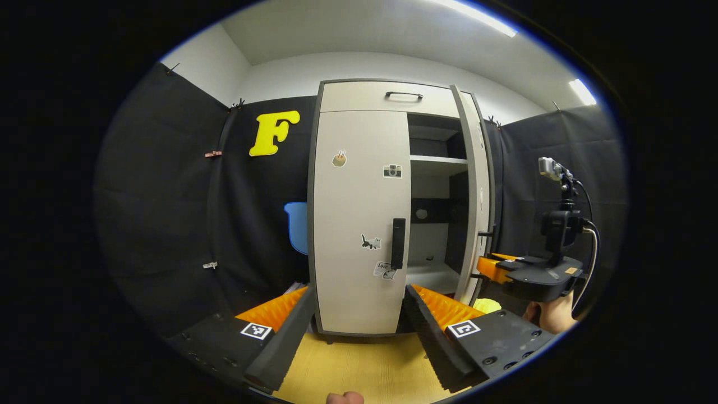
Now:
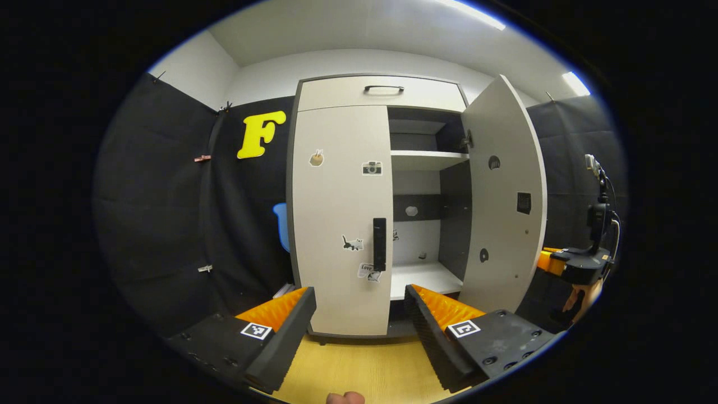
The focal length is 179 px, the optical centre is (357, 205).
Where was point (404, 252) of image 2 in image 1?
[412, 253]
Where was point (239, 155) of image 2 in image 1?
[251, 152]
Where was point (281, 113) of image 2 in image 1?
[296, 113]
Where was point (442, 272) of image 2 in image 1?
[448, 273]
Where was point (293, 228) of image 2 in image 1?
[312, 225]
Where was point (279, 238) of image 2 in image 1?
[289, 236]
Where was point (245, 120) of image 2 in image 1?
[259, 118]
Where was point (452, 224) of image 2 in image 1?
[460, 228]
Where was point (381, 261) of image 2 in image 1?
[399, 259]
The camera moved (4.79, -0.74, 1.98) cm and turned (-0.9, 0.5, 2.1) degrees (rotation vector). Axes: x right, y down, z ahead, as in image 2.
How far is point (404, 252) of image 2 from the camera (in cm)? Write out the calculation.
Match in image 1: (412, 253)
Lens distortion: too large to triangulate
Depth by eye ≈ 74.6 cm
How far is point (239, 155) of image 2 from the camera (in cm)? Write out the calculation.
Match in image 1: (251, 152)
Lens distortion: too large to triangulate
Depth by eye ≈ 82.1 cm
